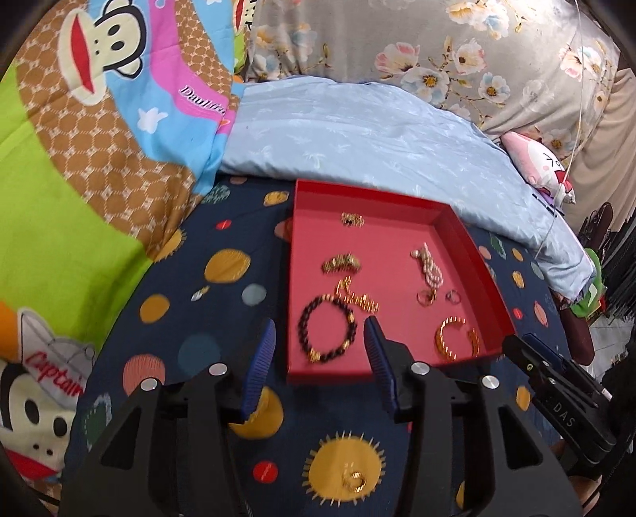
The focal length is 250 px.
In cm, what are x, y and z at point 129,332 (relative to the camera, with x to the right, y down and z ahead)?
(-18.8, 7.4, 18.2)

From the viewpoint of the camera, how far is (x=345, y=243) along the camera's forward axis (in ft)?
1.015

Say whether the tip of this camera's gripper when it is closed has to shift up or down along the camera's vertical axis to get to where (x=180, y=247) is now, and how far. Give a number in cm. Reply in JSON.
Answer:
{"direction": "up", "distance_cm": 4.8}

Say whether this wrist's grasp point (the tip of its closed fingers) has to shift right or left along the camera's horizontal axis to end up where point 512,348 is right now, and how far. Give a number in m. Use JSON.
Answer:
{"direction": "right", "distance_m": 0.157}

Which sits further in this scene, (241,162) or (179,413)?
(241,162)

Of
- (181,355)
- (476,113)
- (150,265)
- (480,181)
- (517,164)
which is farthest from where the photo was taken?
(476,113)

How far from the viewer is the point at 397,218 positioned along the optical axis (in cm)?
35.7

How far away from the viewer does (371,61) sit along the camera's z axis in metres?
0.773

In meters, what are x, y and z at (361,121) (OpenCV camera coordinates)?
(0.115, -0.363, 0.572)

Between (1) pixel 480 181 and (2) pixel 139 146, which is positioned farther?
(1) pixel 480 181

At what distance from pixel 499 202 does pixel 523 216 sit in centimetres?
9.3

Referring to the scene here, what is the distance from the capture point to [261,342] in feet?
0.304

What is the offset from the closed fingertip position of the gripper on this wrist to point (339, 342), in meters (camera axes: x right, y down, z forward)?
(0.020, 0.043, 0.089)

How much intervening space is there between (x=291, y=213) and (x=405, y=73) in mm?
958

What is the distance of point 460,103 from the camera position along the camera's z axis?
0.823m

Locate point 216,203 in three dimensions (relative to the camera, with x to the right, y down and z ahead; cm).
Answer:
(-14.9, -8.1, 33.0)

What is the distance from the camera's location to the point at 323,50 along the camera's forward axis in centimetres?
75.4

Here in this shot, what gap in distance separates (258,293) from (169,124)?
0.317 metres

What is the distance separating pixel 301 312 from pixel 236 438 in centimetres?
13.4

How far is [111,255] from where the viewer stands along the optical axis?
18.4 cm

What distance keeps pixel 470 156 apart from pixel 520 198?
0.220 meters

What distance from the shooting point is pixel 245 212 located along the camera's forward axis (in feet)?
1.058

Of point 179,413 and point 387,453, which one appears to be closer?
point 179,413

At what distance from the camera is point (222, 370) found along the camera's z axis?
73 mm

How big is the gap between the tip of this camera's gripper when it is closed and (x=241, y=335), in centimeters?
11.2

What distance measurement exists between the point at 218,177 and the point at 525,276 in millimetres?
595

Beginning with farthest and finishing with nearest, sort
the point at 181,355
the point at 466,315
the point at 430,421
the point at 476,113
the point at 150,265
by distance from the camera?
the point at 476,113
the point at 466,315
the point at 150,265
the point at 181,355
the point at 430,421
